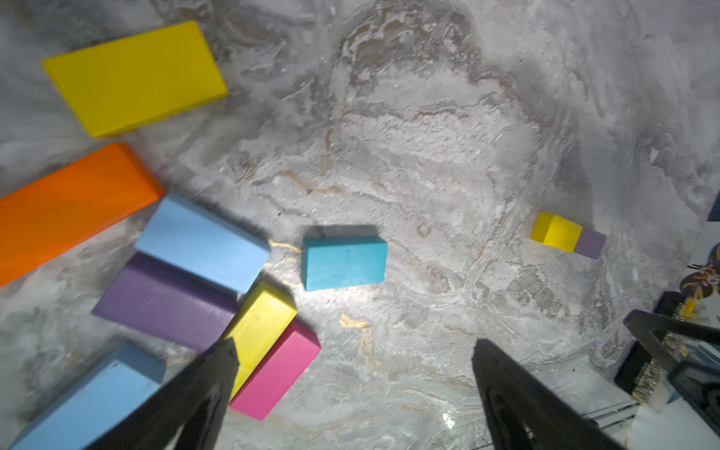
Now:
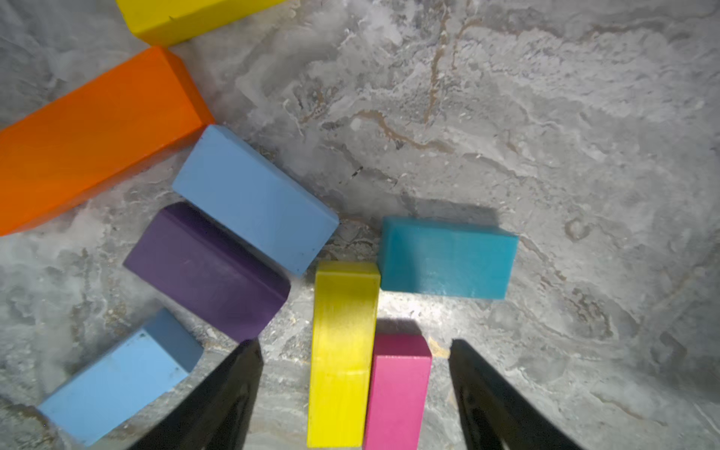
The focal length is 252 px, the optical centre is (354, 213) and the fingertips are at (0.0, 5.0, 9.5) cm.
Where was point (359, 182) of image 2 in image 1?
[283, 219]
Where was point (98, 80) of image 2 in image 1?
[60, 172]
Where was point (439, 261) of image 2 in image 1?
[341, 265]
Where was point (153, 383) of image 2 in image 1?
[125, 401]
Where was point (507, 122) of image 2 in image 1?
[376, 170]
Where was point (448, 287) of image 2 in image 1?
[349, 280]
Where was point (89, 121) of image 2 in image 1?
[53, 205]
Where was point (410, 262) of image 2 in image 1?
[322, 269]
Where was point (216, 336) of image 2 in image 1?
[175, 353]
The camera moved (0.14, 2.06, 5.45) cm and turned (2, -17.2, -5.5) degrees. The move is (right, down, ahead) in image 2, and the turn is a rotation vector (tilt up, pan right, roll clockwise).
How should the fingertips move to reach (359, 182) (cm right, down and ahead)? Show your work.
Same point in image 1: (283, 219)
Lens distortion: small
Corrected for the turn = (283, 219) rotated by (-2, 17.2, 5.5) degrees = (360, 224)
Shift in y = 224 - 182 = 42 px
Pixels from centre = 224 - 213 = 11 px
Depth = (focal length · move down - pixels from centre · move ahead) / shift = (252 · 2.06 - 11 · 5.45) / 42 = (519.12 - 59.95) / 42 = 459.17 / 42 = 10.9 cm
Right of the camera = (x - centre x) · depth / focal length = (359 - 354) · 10.9 / 252 = 0.2 cm
Down from the camera = (y - centre y) · depth / focal length = (182 - 213) · 10.9 / 252 = -1.3 cm
Offset = (right, down, depth) - fingertips = (0.2, -1.3, 10.9) - (0.0, 5.0, 9.5) = (0.2, -6.3, 1.4) cm
Would closing now pinch that exact spot? no
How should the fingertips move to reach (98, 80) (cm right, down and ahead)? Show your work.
Same point in image 1: (60, 172)
Lens distortion: small
Corrected for the turn = (60, 172) rotated by (-2, 17.2, 5.5) degrees = (200, 171)
Shift in x = 200 - 98 = 102 px
Pixels from centre = 200 - 354 = -154 px
Depth = (focal length · move right - pixels from centre · move ahead) / shift = (252 · 0.14 - (-154) · 5.45) / 102 = (35.28 - (-839.3)) / 102 = 874.58 / 102 = 8.6 cm
Right of the camera ≈ -8.7 cm
Down from the camera ≈ -4.3 cm
Offset = (right, down, depth) - fingertips = (-8.7, -4.3, 8.6) - (0.0, 5.0, 9.5) = (-8.7, -9.3, -0.9) cm
Would closing now pinch that exact spot? no
